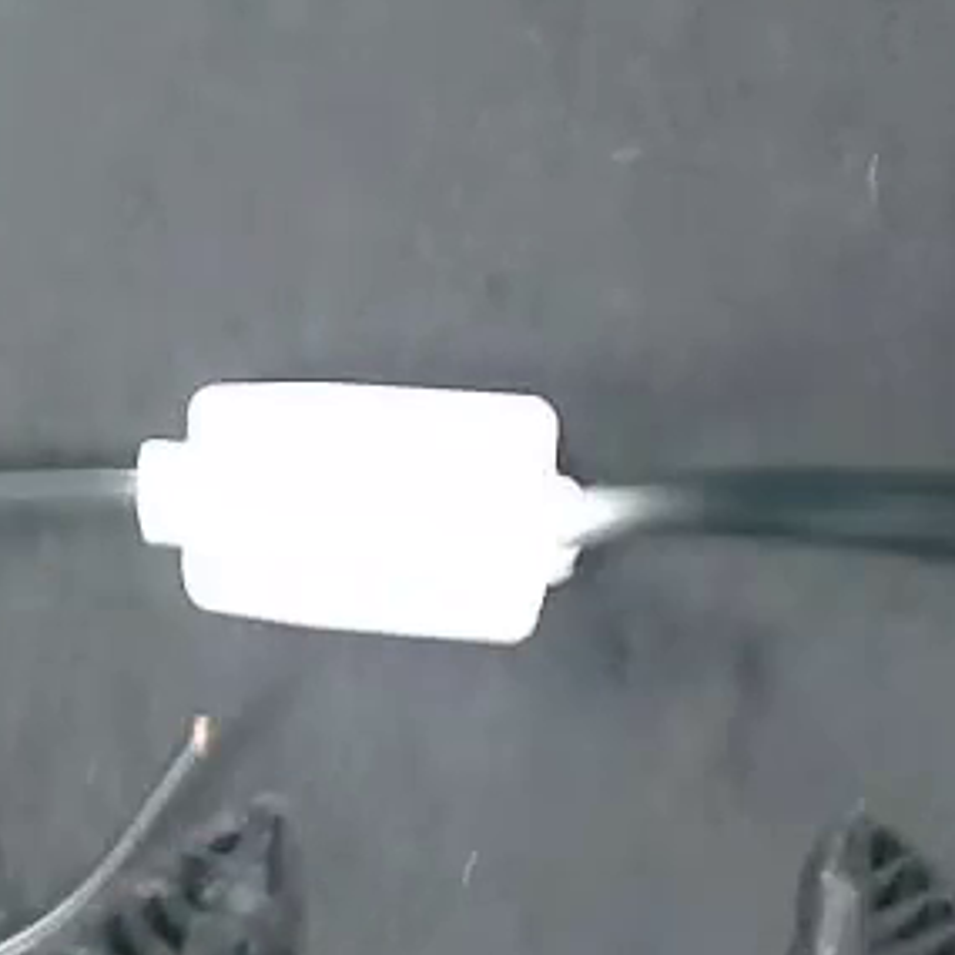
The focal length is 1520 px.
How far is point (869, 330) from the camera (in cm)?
20.9
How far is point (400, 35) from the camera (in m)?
0.20
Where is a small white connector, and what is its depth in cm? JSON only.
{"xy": [380, 511], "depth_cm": 19.7}
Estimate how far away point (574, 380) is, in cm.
21.1
